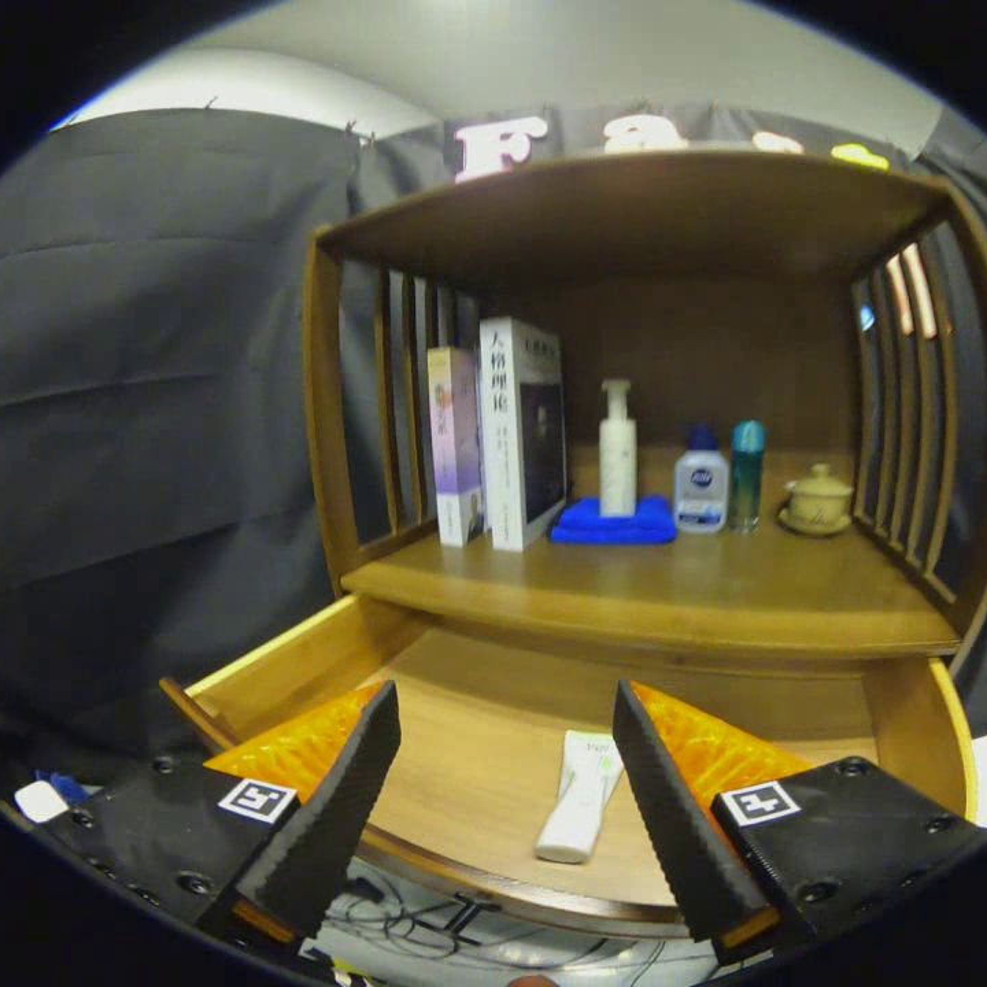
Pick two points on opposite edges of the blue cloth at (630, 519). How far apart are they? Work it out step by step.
Actual size ≈ 12.9 cm
Edge pixels: (558, 519), (672, 519)
Size in pixels = 672 − 558 = 114 px
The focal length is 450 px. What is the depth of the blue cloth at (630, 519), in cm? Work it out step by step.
Distance = focal length × actual size / size in pixels = 450 × 12.9 / 114 = 50.9 cm
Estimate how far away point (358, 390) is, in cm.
95.7
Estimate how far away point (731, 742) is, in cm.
9.2
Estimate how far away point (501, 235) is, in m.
0.385
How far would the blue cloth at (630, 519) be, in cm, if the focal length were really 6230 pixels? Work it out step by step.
Distance = focal length × actual size / size in pixels = 6230 × 12.9 / 114 = 705.0 cm
